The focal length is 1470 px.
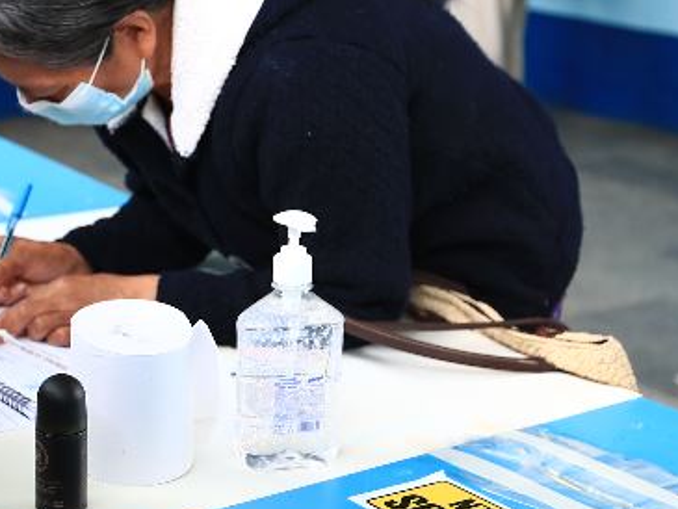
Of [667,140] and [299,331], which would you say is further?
[667,140]

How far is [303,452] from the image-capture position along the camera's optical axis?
1.20 metres

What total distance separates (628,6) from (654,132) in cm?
50

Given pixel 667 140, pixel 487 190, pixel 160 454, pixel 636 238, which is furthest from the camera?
pixel 667 140

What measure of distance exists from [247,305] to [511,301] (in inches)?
14.4

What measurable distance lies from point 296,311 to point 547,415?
275 millimetres

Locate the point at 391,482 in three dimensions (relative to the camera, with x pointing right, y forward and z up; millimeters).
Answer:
(41, 1177, -180)

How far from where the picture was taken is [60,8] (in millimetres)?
1482

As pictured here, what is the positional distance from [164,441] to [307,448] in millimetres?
126

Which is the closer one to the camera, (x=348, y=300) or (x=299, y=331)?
(x=299, y=331)

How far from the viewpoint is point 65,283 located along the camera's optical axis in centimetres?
150

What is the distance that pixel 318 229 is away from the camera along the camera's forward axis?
1.45 metres

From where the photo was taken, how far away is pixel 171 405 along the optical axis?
44.7 inches

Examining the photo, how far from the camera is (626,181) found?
487 cm

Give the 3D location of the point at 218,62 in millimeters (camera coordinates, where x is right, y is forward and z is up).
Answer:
(-128, 1546, 204)

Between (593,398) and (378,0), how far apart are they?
50 cm

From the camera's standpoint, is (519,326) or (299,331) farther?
(519,326)

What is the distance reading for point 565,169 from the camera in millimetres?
1772

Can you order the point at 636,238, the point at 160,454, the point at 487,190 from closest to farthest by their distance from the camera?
the point at 160,454 → the point at 487,190 → the point at 636,238

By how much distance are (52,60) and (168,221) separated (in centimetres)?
30

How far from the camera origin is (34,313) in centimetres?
147

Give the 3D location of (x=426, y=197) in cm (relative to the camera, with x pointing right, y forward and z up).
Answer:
(10, 163, 6)

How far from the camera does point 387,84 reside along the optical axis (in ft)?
4.95
